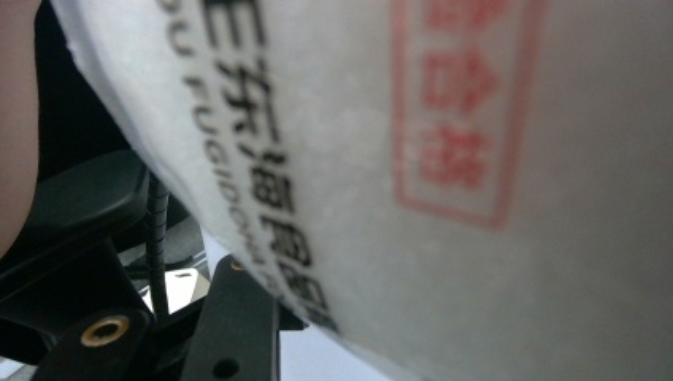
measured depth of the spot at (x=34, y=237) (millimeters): 217
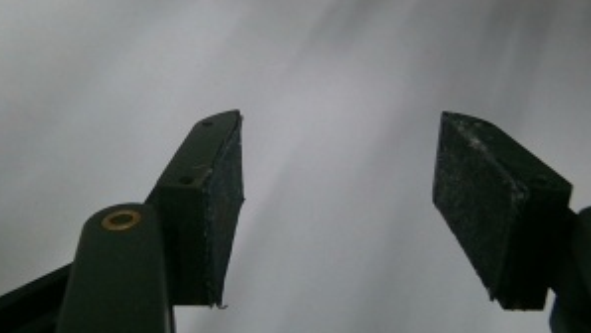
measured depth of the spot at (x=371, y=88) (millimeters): 208
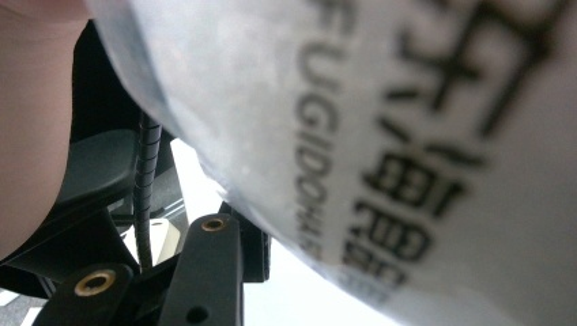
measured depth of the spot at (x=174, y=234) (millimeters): 1140
